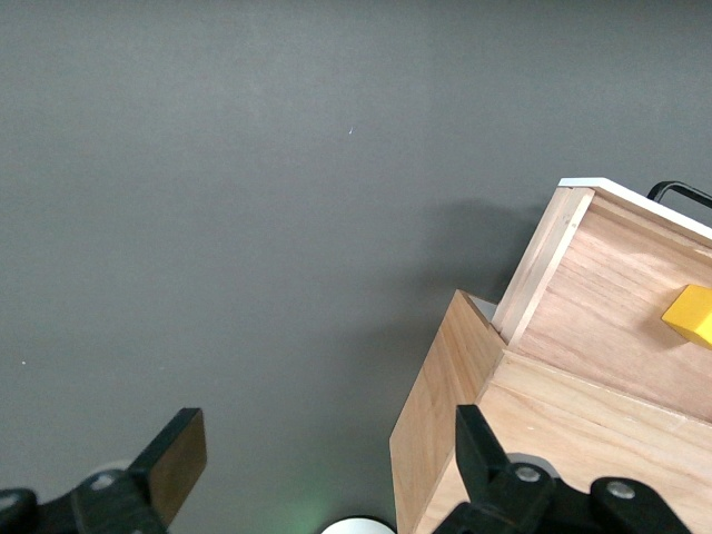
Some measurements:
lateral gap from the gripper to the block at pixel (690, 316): Right 34.8 centimetres
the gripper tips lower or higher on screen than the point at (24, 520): Higher
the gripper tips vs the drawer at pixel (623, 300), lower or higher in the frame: Lower
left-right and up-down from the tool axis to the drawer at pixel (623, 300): Right 29.8 centimetres; up 0.4 centimetres
